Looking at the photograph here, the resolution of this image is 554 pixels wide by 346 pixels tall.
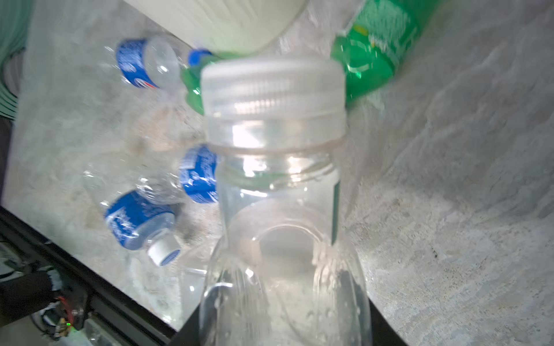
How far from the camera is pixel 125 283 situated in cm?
31.2

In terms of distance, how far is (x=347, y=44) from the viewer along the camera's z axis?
0.157m

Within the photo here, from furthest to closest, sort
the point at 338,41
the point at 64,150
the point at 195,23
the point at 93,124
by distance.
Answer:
the point at 64,150
the point at 93,124
the point at 195,23
the point at 338,41

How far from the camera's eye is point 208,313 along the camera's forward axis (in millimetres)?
63

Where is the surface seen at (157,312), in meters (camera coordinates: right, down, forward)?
(-0.189, 0.198, 0.289)

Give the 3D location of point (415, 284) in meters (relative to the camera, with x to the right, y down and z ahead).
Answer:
(0.124, 0.102, 0.185)

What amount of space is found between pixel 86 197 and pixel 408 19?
51.2 centimetres

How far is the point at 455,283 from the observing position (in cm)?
17.6

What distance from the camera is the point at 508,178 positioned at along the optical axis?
165mm

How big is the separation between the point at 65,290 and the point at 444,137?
60.1cm

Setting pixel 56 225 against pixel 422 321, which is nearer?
pixel 422 321

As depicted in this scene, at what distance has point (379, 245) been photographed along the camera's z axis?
0.196 m

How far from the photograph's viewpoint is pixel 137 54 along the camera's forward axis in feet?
0.756

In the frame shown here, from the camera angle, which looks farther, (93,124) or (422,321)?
(93,124)

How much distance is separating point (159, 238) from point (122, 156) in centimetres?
17.0

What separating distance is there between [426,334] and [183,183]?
269 mm

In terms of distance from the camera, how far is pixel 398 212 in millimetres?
191
